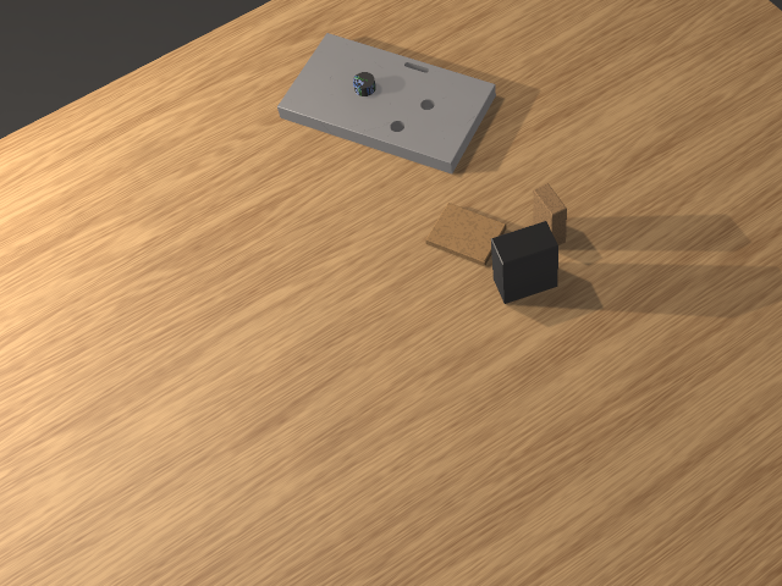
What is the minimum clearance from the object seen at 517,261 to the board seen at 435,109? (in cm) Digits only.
12.3

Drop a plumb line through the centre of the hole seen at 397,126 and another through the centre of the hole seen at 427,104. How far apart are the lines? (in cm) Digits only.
3.8

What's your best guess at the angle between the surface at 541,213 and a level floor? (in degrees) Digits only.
89

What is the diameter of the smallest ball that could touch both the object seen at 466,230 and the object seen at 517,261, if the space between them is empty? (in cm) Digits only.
1.5

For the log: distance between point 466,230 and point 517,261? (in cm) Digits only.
9.8

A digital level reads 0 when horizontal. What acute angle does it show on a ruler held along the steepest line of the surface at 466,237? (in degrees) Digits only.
0

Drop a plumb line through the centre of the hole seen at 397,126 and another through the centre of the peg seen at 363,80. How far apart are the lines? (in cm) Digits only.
5.8

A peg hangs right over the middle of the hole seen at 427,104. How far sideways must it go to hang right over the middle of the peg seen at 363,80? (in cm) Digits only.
6.5

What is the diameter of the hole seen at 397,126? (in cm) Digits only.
1.4

